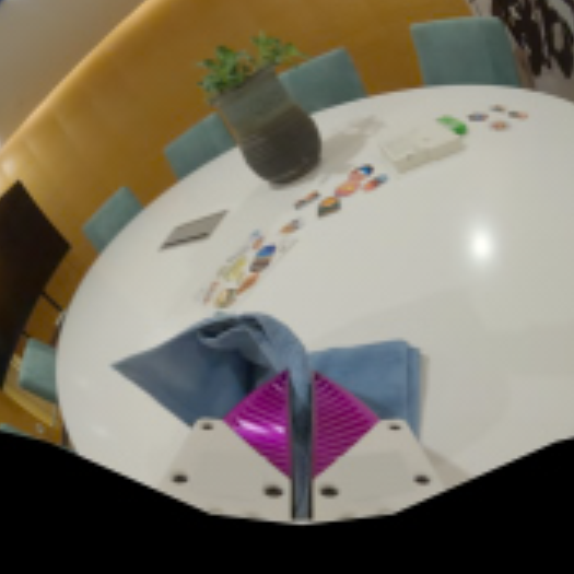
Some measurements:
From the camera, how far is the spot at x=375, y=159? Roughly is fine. 56 cm.
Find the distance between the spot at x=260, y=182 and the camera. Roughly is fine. 81 cm.
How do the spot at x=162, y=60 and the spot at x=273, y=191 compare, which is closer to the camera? The spot at x=273, y=191.
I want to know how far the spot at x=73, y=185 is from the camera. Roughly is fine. 272 cm.
